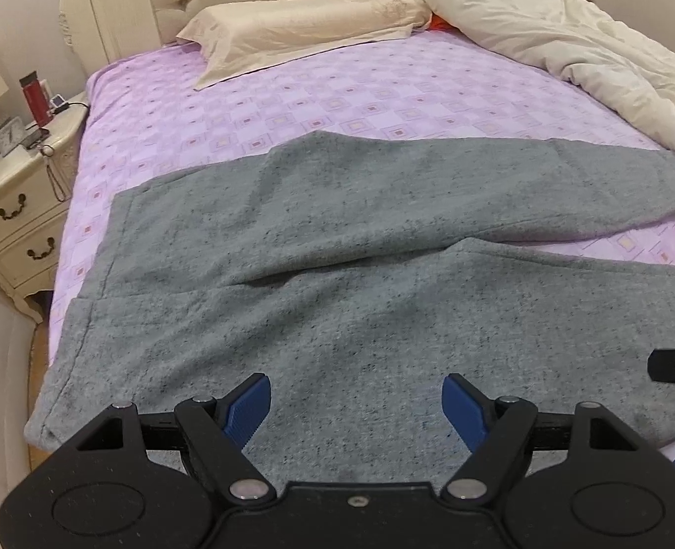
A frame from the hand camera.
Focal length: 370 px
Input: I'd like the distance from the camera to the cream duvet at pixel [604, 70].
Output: 21.1 inches
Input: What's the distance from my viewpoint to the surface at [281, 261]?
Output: 12.1 inches
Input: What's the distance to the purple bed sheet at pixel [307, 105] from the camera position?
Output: 21.3 inches
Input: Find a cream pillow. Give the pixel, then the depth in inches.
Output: [302, 35], 29.6 inches
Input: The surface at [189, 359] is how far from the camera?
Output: 10.6 inches
